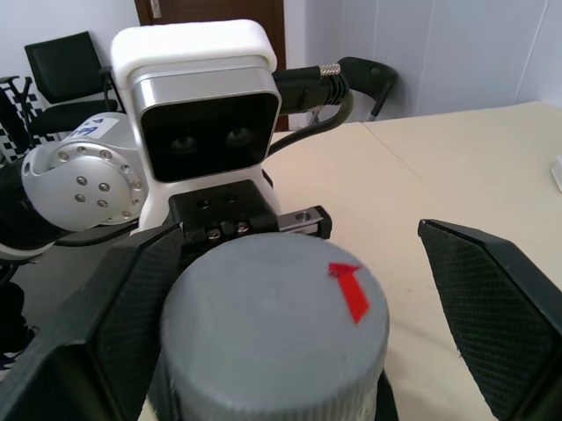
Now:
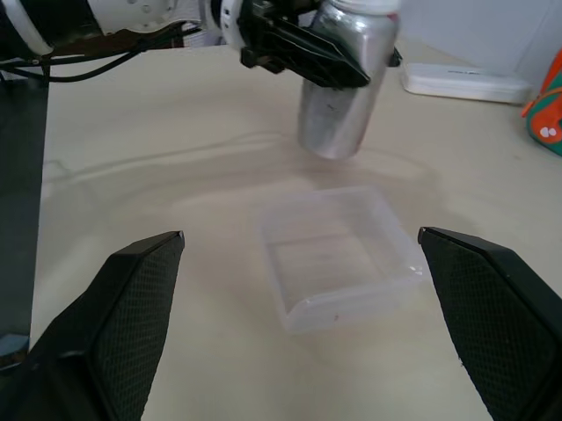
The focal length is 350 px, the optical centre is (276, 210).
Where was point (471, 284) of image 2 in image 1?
on the gripper
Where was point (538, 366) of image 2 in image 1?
on the gripper
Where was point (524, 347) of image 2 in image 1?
on the gripper
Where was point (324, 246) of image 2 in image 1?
out of view
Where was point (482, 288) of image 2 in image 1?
on the gripper
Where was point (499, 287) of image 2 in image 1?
on the gripper
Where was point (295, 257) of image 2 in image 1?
out of view
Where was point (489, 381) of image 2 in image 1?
on the gripper
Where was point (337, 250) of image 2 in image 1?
out of view
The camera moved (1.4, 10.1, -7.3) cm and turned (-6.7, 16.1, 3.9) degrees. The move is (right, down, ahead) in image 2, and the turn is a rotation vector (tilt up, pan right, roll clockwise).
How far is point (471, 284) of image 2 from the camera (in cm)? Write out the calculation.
Same point in image 1: it moves with the camera, so can't triangulate
Depth by eye ≈ 7.6 cm
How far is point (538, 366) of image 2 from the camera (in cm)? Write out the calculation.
Same point in image 1: it moves with the camera, so can't triangulate
Depth by eye ≈ 5.8 cm
